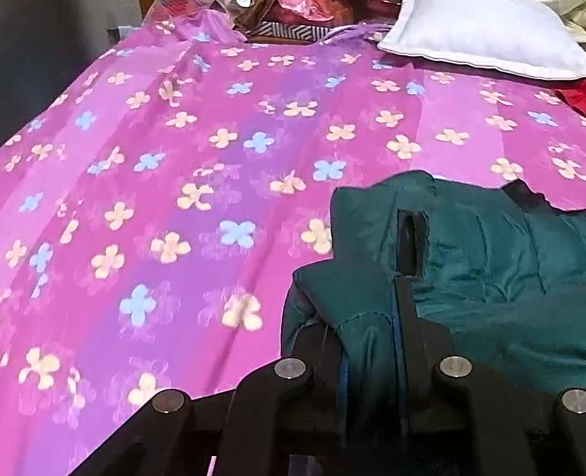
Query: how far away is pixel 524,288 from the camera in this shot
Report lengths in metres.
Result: roughly 0.247 metres
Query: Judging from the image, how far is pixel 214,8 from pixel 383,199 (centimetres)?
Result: roughly 75.7 centimetres
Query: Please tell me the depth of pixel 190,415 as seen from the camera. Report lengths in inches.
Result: roughly 3.0 inches
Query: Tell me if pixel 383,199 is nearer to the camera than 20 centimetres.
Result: no
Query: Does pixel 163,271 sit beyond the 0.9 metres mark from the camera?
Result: no
